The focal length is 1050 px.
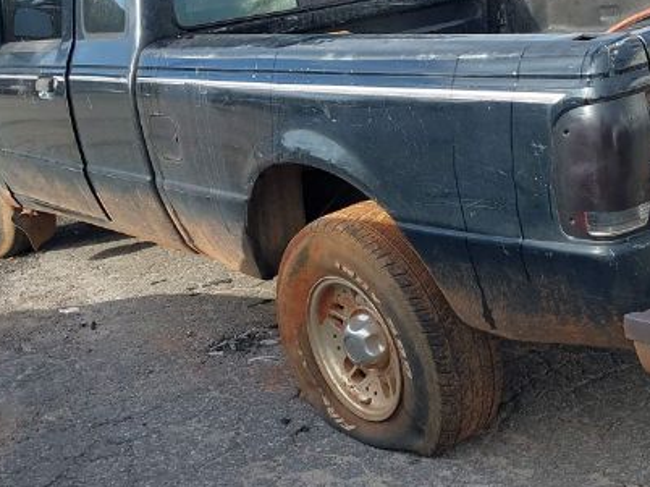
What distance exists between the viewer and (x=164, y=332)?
474 cm

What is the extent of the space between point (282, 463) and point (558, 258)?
1.34 meters

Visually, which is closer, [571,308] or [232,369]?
[571,308]

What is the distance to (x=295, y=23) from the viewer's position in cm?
415

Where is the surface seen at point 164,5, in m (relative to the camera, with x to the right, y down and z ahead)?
(-0.59, -0.88, 3.92)

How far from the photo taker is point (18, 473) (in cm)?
366

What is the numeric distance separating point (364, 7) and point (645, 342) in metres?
2.35

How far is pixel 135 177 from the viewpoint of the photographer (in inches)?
165

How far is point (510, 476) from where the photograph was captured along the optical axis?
315 centimetres

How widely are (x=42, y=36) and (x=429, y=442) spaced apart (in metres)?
2.52

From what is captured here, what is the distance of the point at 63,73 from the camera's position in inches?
174

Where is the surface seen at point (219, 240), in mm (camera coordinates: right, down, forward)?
(-381, -13, 3881)

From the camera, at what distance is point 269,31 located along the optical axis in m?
4.09

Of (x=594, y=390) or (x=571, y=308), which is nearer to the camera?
(x=571, y=308)

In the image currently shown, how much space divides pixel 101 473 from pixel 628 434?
1721mm

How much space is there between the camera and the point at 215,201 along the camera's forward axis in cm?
374

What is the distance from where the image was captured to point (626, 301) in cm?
249

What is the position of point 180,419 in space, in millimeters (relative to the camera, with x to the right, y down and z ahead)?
(-512, 630, 3861)

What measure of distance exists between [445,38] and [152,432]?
5.92 ft

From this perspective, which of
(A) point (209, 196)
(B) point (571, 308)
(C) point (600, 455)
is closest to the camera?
(B) point (571, 308)

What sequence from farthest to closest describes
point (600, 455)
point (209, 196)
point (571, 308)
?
1. point (209, 196)
2. point (600, 455)
3. point (571, 308)

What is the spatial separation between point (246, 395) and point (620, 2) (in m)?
2.25
